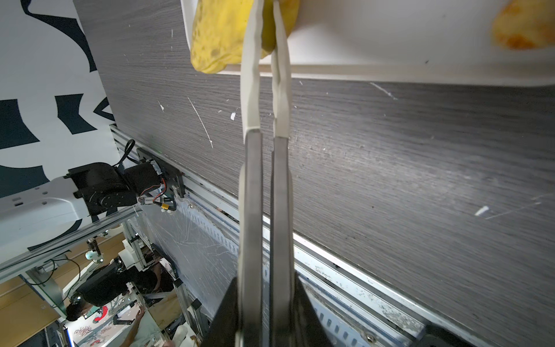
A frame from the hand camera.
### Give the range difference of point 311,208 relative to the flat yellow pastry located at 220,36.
Approximately 7.9 centimetres.

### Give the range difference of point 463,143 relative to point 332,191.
Approximately -7.1 centimetres.

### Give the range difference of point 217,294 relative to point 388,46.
Approximately 38.6 centimetres.

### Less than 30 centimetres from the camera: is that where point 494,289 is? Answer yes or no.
Yes.

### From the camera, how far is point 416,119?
Approximately 13.0 centimetres.

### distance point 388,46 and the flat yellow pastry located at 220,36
Approximately 11.1 centimetres.

